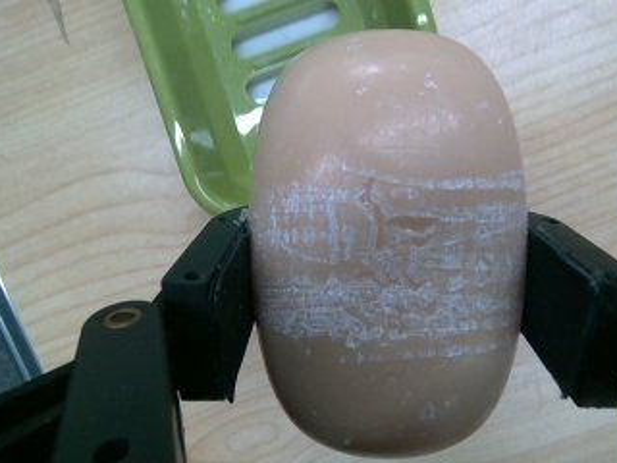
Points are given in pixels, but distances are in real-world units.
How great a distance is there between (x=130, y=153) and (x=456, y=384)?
0.160m

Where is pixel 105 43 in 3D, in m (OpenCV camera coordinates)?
(-0.084, -0.078, 0.178)

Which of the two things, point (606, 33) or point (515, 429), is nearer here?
point (606, 33)

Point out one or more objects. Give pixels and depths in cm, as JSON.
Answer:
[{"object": "green soap dish", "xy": [209, 107], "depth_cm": 16.6}]

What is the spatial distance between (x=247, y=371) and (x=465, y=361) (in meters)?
0.131

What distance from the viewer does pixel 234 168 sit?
0.165m

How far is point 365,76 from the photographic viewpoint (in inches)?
2.83

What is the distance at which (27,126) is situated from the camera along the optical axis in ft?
0.611

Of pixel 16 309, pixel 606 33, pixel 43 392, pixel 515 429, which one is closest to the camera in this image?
pixel 43 392

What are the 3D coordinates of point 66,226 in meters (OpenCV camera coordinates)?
(-0.105, -0.002, 0.189)

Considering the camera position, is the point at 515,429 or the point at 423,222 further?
the point at 515,429

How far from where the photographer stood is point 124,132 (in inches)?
7.12

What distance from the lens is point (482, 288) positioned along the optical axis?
2.78 inches

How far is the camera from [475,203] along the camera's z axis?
7.0 centimetres

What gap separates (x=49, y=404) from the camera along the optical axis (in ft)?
0.221

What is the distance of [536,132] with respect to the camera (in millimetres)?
159

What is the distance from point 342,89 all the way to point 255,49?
0.357ft
